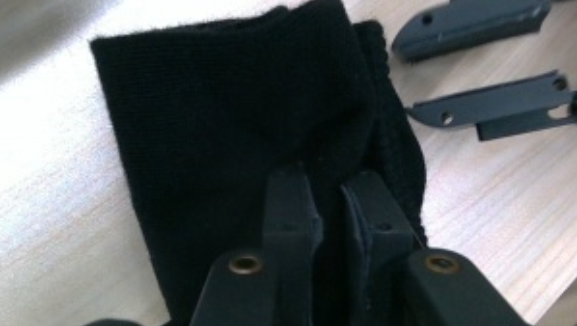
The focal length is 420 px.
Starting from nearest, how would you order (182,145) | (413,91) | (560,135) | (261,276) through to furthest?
(261,276) < (182,145) < (413,91) < (560,135)

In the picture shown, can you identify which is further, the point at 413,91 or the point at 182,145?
the point at 413,91

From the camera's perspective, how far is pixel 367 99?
9.6 centimetres

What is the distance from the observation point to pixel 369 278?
0.08 m

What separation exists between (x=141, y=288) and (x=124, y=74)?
0.06 m

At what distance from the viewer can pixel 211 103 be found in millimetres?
92

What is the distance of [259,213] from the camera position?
0.322 ft

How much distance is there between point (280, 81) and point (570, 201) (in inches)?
5.72

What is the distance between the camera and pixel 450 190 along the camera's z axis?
0.15 meters

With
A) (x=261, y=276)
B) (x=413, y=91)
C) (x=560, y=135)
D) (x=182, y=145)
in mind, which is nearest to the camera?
(x=261, y=276)

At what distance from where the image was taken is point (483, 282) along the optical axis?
0.215 ft

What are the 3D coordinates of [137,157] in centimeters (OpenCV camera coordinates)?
(-3.3, -0.1, 9.0)

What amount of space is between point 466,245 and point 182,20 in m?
0.12

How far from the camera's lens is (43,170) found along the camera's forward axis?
0.11m

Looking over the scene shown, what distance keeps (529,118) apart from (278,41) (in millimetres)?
77

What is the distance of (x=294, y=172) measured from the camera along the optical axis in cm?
9.6

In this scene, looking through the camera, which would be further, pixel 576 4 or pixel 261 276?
pixel 576 4

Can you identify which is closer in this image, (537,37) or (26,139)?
(26,139)

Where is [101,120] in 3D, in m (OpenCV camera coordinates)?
(-0.051, -0.011, 0.112)

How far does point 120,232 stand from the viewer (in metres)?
0.12

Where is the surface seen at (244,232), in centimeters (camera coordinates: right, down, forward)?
(-1.0, 1.6, 9.8)

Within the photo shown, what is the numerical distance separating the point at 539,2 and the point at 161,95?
0.10 m

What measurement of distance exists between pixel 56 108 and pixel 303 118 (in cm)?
6.6
